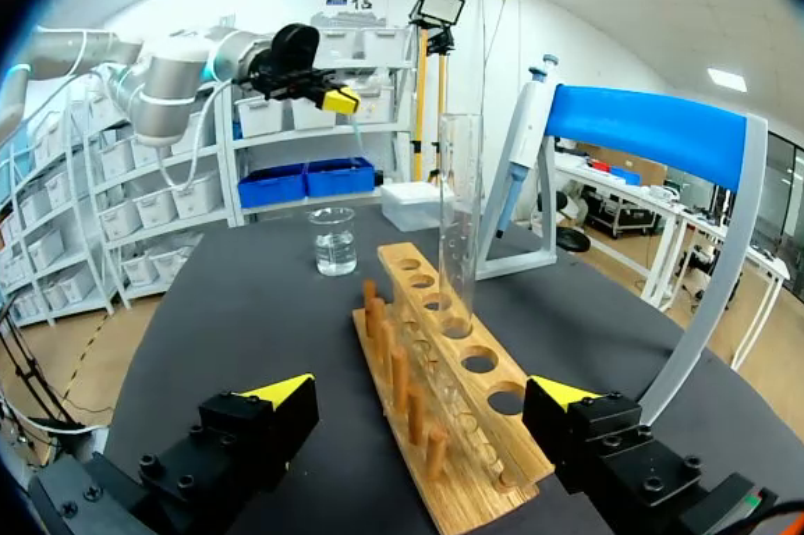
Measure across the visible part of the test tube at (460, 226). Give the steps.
Actual size ≈ 1.8 cm
Edges: (441, 226), (479, 226)
Size in pixels = 479 - 441 = 38 px
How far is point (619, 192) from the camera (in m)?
1.469
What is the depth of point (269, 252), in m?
0.471
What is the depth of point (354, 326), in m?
0.311
